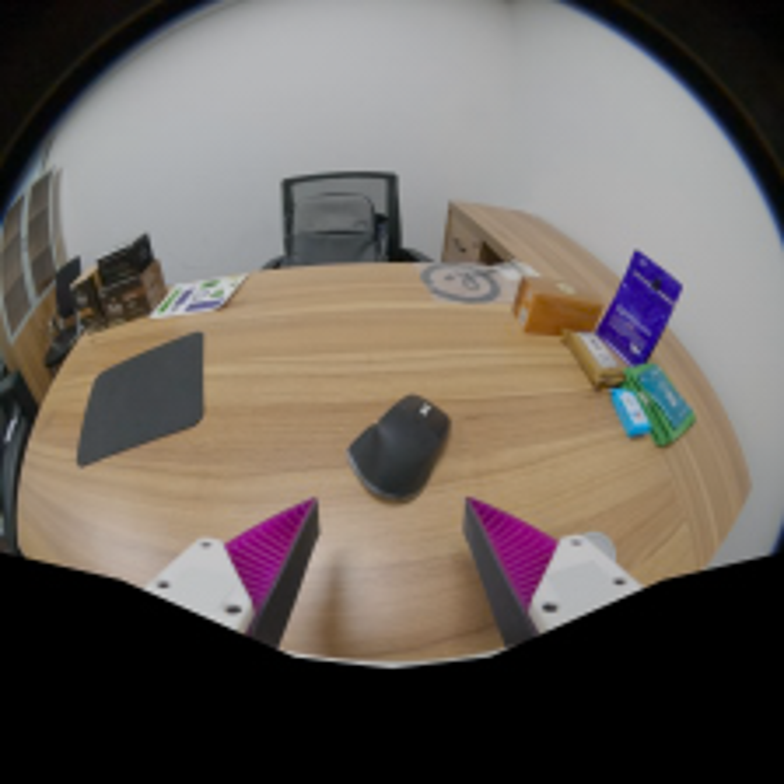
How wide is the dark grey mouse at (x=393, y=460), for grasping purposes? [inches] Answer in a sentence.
Measured across, the dark grey mouse at (x=393, y=460) comes to 2.6 in.
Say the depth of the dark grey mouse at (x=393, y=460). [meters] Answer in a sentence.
The distance between the lens and the dark grey mouse at (x=393, y=460) is 0.264 m.
